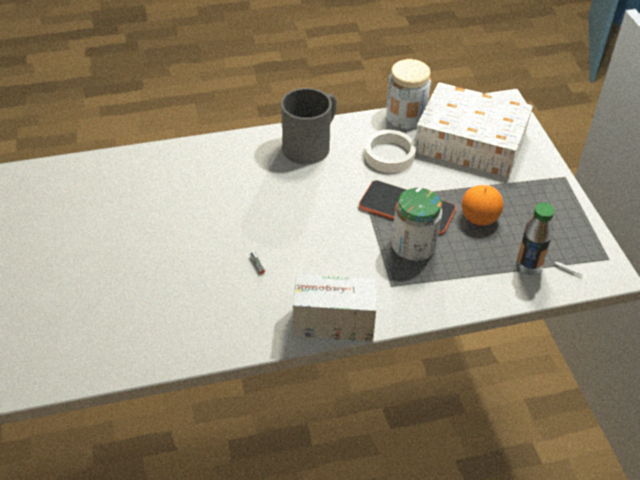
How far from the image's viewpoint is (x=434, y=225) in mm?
1421

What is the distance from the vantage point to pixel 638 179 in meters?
1.801

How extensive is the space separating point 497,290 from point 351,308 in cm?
27.4

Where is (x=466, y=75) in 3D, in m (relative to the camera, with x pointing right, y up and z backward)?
(0.515, 0.579, -3.120)

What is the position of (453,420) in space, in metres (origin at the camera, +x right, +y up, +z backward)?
(0.325, -0.439, -2.159)

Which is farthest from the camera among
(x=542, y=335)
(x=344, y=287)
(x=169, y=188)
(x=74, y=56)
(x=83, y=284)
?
(x=74, y=56)

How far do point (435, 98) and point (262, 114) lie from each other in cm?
135.3

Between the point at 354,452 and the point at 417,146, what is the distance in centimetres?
81.3

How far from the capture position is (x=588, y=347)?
214.4cm

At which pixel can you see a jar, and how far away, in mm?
(407, 93), 1646 mm

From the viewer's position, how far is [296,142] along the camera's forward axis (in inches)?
63.15

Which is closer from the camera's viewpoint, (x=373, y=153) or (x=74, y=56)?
(x=373, y=153)

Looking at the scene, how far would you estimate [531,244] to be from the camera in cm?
141.2

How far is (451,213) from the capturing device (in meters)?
1.544

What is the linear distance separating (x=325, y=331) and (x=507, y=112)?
0.586 m

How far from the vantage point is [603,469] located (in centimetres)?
207.5

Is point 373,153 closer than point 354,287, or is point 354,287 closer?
point 354,287

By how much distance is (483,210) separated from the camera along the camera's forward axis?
1.492m

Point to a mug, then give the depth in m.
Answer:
[307, 132], 1.583 m
